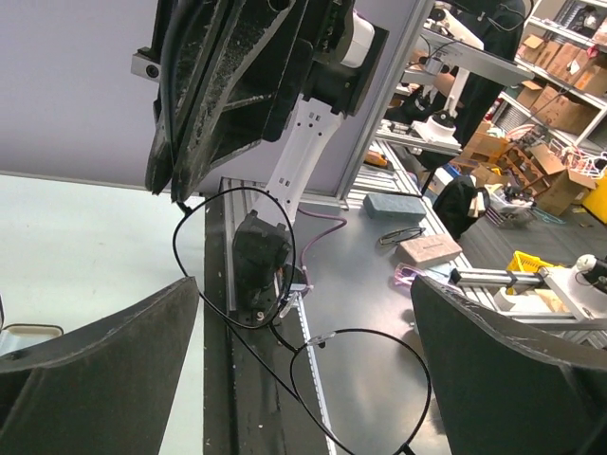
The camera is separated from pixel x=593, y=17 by 3.413 m.
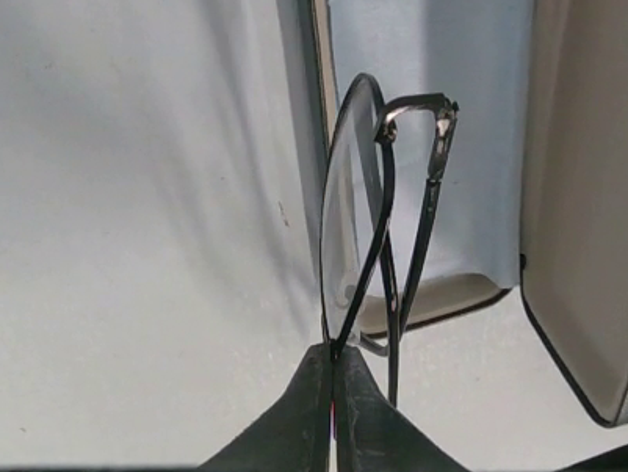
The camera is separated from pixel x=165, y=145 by 0.178 m.
